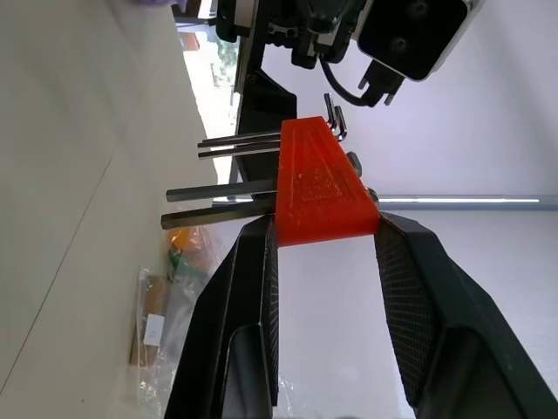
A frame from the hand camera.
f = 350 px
Measure pixel <296, 179> to pixel <84, 106>, straight line. Give it in millimeters.
approximately 374 millimeters
Depth estimate for pixel <83, 251>, please. Give it in millimeters.
approximately 378 millimeters
Now determine: pixel <30, 314> or pixel <84, 106>, which is farther from the camera?
pixel <84, 106>
What's the straight distance from pixel <403, 72> over to pixel <248, 79> in millimeters?
approximately 76 millimeters
Estimate, in the real 3D scene, the distance from pixel <42, 81> to pixel <30, 314>. Give it in millimeters.
approximately 214 millimeters
What's farther from the viewpoint: pixel <42, 81> or pixel <248, 79>?
pixel <42, 81>
